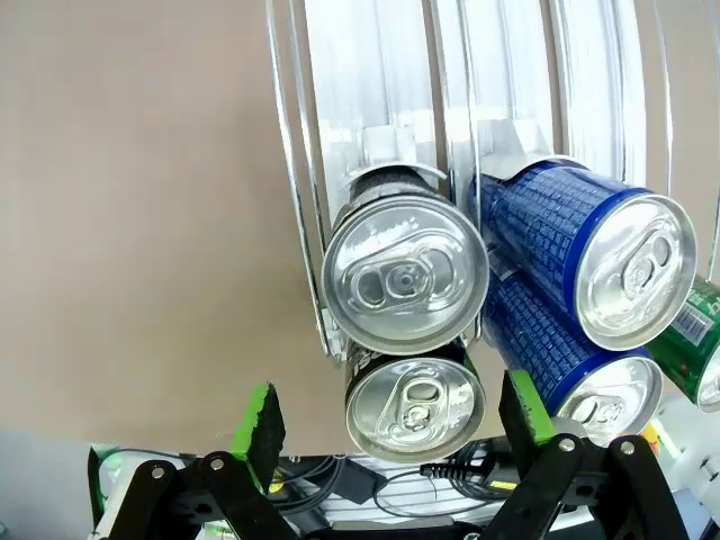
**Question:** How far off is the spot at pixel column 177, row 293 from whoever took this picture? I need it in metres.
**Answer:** I'd say 0.263 metres.

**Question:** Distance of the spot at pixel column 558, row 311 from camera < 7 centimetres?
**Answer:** no

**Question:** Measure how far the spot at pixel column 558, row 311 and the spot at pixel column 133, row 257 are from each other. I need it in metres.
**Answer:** About 0.260 metres, straight-line.

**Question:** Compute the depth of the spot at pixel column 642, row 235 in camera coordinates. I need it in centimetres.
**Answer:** Depth: 10.3 centimetres.

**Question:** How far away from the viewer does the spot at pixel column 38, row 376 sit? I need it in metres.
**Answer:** The spot at pixel column 38, row 376 sits about 0.296 metres away.

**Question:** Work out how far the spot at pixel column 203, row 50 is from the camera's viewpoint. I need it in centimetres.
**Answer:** Estimated at 20.5 centimetres.

